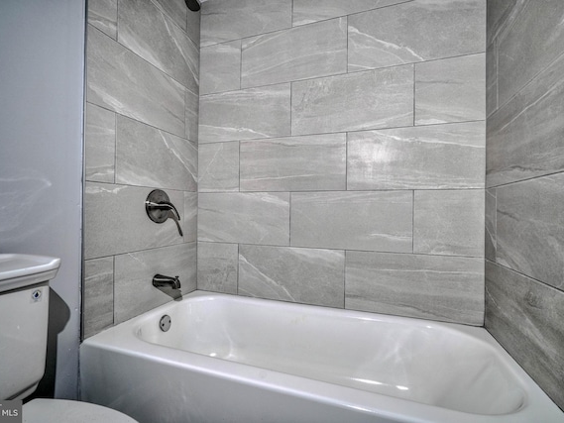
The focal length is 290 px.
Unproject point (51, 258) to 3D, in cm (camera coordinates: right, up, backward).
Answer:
(-75, -15, -91)

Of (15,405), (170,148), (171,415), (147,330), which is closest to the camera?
(15,405)

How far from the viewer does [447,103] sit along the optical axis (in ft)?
4.54

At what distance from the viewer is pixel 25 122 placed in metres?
0.95

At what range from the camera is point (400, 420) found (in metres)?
0.73

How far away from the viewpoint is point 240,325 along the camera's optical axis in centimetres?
164

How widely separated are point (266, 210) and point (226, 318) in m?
0.67

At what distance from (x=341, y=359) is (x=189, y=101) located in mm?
1688

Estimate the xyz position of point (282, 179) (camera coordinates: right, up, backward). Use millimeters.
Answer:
(-3, 182, -1655)

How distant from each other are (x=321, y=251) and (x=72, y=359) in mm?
1202

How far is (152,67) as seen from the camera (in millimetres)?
1466

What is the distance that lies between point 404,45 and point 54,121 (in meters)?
1.59

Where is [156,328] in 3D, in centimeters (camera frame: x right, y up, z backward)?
(-62, -58, -140)

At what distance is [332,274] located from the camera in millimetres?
1570

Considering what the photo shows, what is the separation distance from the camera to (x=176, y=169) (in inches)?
64.5

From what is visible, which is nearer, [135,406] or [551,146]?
[551,146]

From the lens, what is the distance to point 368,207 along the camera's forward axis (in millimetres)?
1503

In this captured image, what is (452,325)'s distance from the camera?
136cm

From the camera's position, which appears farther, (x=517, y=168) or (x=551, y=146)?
(x=517, y=168)

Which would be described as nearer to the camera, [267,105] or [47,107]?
[47,107]

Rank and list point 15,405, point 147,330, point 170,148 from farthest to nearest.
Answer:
point 170,148
point 147,330
point 15,405

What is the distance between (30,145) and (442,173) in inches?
66.6

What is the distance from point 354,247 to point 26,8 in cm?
164
